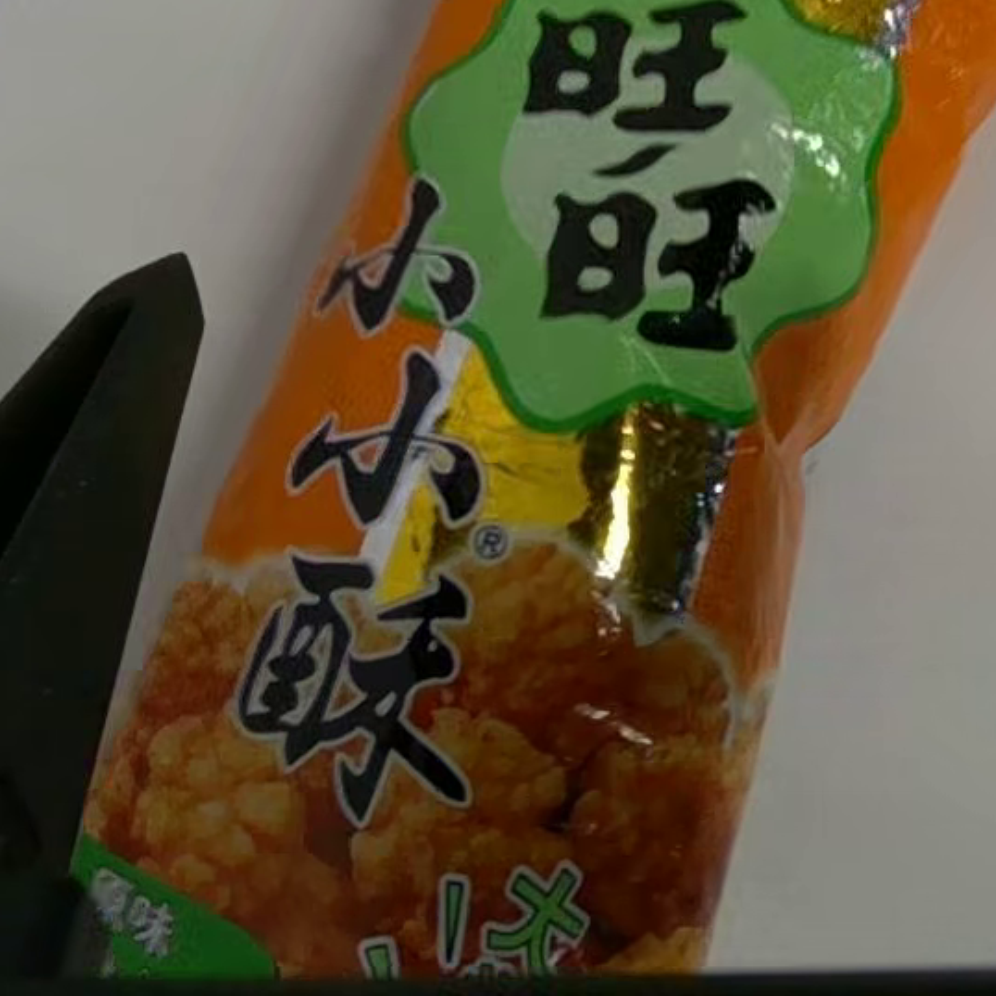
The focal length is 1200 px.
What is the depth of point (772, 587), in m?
0.159
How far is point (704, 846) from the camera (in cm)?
14.8
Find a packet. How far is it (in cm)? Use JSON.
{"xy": [430, 761], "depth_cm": 14.1}
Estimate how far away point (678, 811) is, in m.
0.145
